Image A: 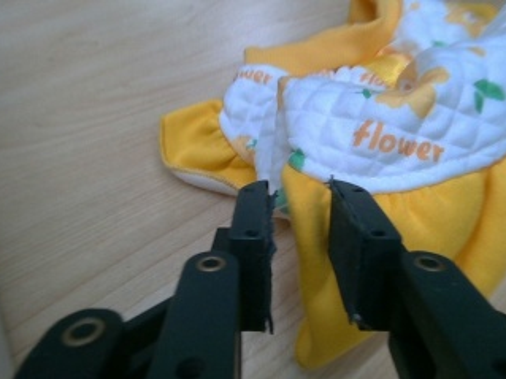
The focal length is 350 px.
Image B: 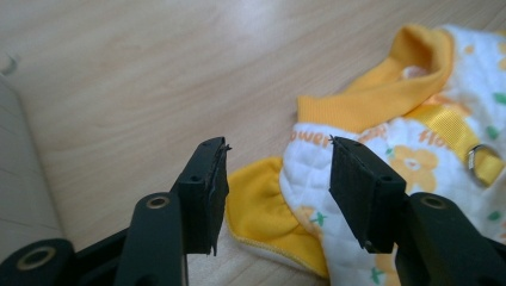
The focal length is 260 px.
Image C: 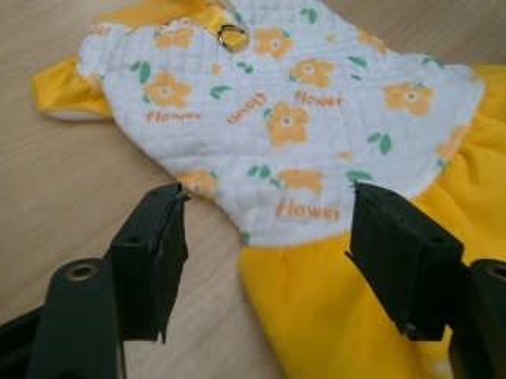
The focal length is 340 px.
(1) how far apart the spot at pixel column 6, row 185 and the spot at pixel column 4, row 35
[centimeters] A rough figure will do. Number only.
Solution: 15
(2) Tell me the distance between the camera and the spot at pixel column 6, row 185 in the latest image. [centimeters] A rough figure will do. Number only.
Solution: 19
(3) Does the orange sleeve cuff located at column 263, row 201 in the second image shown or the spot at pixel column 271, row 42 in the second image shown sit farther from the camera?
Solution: spot at pixel column 271, row 42 in the second image shown
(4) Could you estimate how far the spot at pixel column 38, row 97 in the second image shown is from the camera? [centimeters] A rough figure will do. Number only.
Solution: 19
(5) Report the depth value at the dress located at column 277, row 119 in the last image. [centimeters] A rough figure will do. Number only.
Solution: 20
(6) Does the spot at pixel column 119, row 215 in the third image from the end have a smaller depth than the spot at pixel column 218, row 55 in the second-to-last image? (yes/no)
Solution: yes
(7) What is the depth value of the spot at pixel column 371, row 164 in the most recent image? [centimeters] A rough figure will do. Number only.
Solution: 19
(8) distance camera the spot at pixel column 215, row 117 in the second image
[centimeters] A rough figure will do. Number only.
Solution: 17
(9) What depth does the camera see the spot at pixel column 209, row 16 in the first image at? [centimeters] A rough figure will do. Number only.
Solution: 25
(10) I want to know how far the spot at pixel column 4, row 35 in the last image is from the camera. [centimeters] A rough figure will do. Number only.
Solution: 26
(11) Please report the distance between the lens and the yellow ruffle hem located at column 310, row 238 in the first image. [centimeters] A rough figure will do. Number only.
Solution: 11
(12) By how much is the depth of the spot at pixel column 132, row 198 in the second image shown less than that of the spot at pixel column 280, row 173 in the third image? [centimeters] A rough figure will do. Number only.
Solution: 3
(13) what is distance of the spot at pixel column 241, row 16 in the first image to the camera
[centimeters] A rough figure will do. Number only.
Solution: 25
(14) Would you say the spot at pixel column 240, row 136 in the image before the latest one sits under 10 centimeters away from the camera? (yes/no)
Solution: no
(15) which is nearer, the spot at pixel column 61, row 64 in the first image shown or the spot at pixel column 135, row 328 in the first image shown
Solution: spot at pixel column 135, row 328 in the first image shown
